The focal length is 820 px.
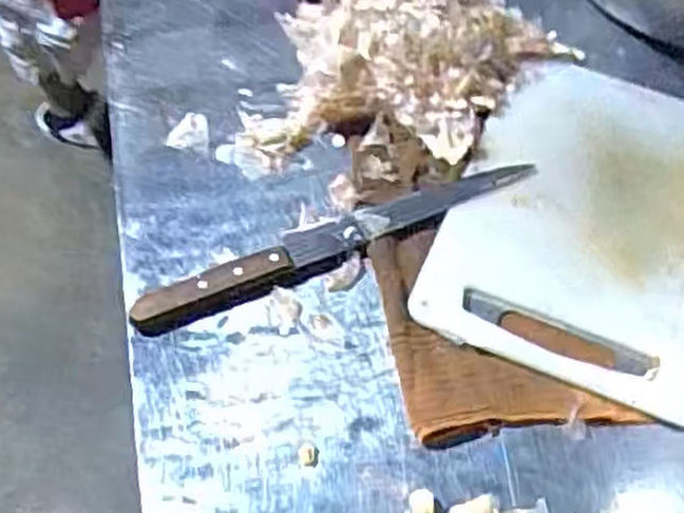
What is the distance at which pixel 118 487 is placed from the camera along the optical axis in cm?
139.8

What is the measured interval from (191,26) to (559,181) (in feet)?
1.290

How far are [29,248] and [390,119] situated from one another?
1.093 meters

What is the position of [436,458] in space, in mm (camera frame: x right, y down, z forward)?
(68, 146, 593)

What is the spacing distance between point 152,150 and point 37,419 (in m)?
0.884

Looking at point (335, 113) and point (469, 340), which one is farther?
point (335, 113)

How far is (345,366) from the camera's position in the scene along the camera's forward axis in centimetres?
63.5

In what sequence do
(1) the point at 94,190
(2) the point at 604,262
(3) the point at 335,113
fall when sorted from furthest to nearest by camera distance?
(1) the point at 94,190 → (3) the point at 335,113 → (2) the point at 604,262

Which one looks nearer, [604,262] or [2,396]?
[604,262]

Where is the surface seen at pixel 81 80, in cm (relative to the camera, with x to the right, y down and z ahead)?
(-45.2, -30.5, 143.6)

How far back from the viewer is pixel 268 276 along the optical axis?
666 millimetres

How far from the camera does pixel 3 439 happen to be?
1.419 m

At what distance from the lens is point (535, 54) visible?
81.6 centimetres

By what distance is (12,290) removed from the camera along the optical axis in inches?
62.25

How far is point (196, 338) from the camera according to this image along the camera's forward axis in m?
0.642

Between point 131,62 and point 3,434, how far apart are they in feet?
2.881

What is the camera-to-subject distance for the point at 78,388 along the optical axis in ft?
4.880

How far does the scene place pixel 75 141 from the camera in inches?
66.69

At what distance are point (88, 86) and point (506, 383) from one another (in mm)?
1069

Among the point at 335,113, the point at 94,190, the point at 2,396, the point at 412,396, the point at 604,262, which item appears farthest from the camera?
the point at 94,190

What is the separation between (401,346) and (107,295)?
3.473 feet

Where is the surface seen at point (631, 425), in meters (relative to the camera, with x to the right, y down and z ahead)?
(0.217, 0.127, 0.611)
